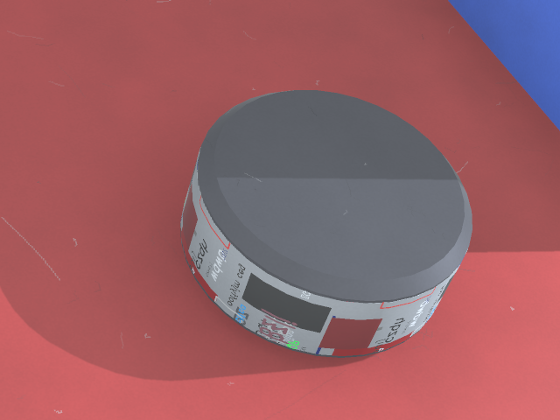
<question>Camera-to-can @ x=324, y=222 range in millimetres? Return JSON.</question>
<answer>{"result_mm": 341}</answer>
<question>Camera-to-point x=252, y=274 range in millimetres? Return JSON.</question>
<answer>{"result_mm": 333}</answer>
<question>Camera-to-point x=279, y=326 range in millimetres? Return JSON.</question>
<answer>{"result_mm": 341}</answer>
